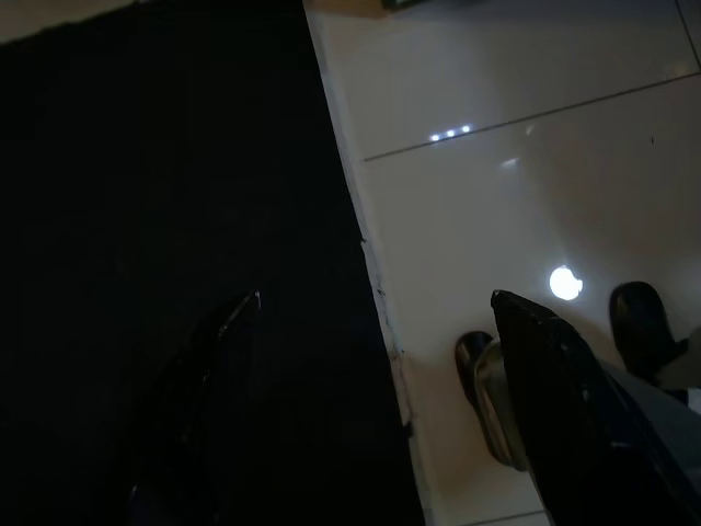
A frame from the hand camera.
| the spot at column 414, row 132 camera depth (m) | 0.66 |
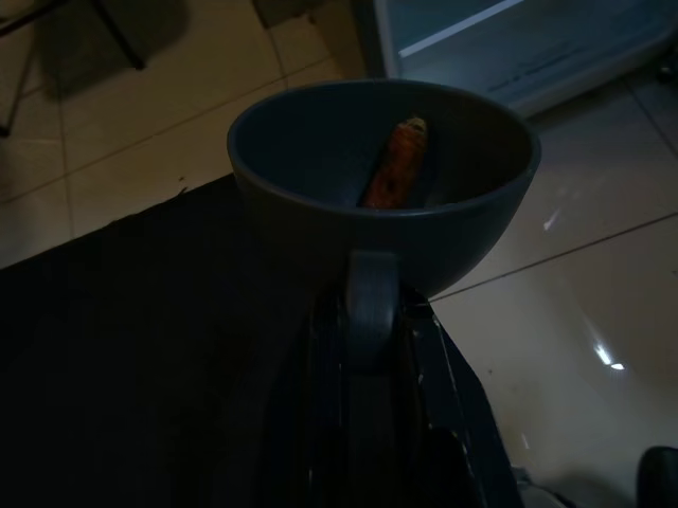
| the carrot located at column 395, row 169 camera depth (m) | 0.16 |
